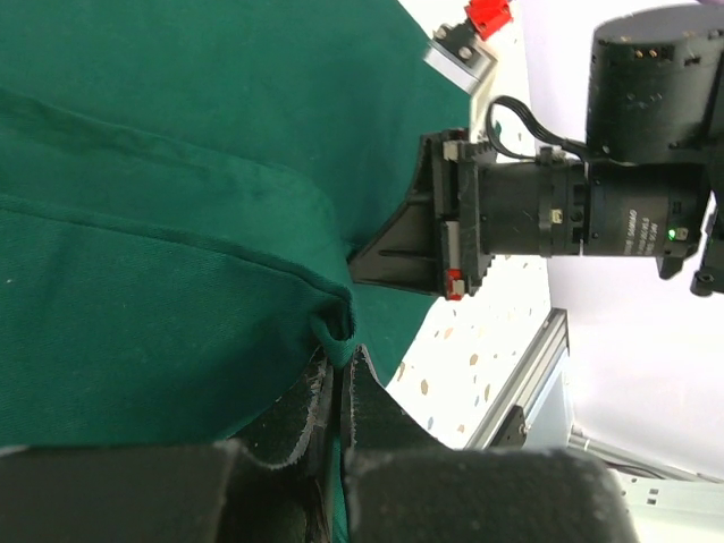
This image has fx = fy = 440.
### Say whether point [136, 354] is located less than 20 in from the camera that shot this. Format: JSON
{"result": true}

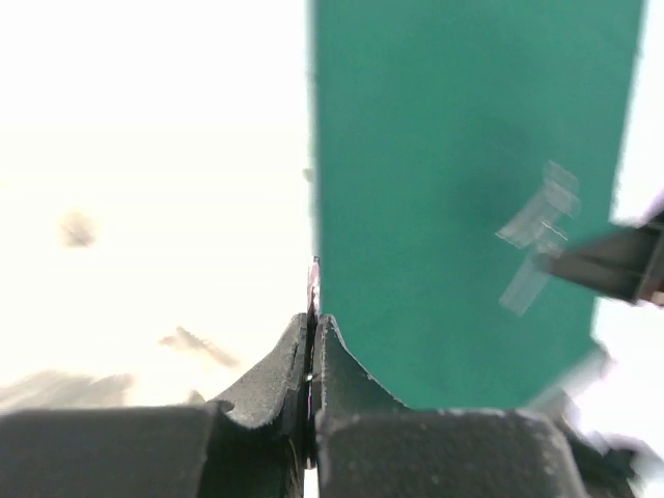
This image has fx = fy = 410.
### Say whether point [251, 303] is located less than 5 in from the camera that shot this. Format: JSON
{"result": false}

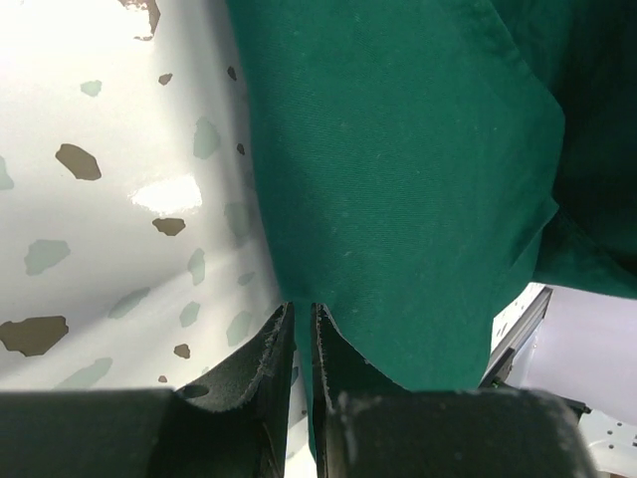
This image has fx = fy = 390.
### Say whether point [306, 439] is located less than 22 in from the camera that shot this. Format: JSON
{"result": true}

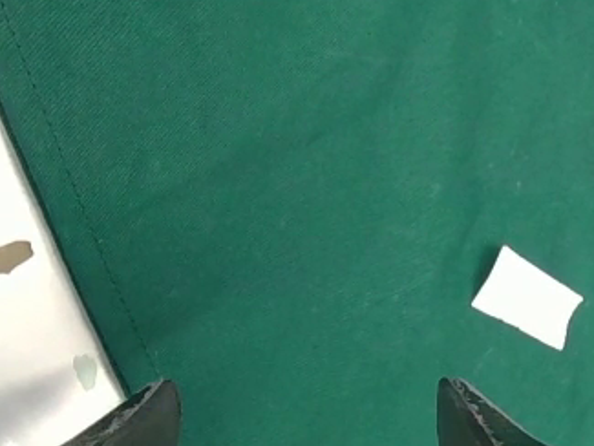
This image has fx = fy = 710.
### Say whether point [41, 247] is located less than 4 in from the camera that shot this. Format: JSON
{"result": false}

